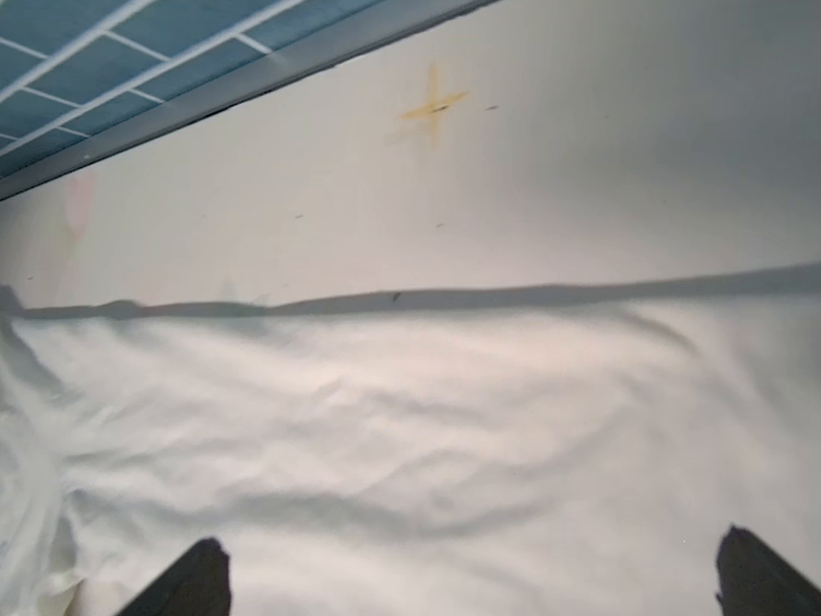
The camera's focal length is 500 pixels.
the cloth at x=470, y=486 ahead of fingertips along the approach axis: 3 inches.
